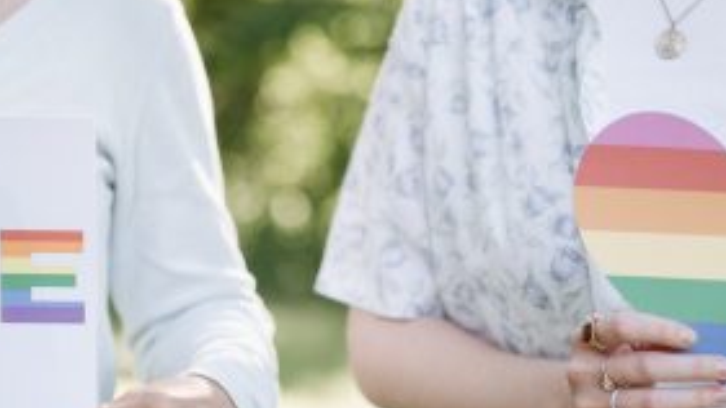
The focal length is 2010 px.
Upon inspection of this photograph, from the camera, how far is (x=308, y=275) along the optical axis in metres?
13.9

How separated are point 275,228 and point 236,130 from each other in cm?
288

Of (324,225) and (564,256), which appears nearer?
(564,256)

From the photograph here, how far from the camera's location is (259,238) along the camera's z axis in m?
14.7

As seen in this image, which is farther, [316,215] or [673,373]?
[316,215]

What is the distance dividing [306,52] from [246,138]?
3.08 feet

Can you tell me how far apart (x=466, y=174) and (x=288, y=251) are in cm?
1210

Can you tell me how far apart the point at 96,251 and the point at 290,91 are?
51.8 ft

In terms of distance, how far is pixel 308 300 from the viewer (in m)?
12.9

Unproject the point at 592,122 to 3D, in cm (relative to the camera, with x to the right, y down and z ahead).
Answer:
(24, -9, 215)

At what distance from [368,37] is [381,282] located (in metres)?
14.1

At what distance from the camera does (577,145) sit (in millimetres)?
2171

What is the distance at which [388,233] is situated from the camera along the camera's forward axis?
7.59 ft

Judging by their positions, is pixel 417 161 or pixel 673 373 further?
pixel 417 161

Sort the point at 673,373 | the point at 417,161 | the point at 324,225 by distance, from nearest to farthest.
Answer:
the point at 673,373 → the point at 417,161 → the point at 324,225

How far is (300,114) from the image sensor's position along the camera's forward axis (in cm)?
1764

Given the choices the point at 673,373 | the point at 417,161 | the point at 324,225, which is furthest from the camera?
the point at 324,225

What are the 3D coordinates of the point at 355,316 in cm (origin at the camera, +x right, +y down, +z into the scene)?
(-1, 13, 236)

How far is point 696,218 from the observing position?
199cm

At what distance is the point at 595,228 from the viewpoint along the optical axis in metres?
2.00

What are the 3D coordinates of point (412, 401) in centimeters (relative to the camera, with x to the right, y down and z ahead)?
(6, 22, 228)

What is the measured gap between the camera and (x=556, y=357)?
2.26 metres

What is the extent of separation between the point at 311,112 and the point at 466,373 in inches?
606
